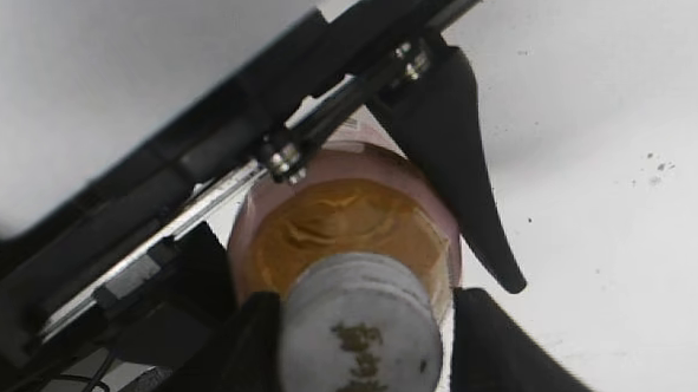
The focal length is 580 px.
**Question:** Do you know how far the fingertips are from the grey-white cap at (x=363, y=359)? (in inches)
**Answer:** 0.9

